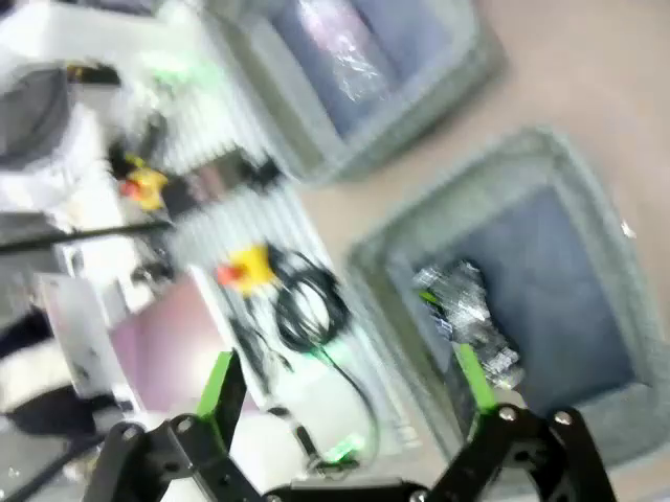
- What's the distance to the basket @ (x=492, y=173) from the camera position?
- Looks like 0.305m.
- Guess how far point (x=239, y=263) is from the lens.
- 0.664m from the camera.
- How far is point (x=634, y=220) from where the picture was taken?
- Depth: 0.255m.
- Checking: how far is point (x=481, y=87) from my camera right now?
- About 0.311m.
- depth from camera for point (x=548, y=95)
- Close to 0.279m.
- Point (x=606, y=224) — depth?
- Approximately 0.213m.
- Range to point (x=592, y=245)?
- Estimated at 0.271m.
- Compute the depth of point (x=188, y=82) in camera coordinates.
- I'd estimate 0.735m.
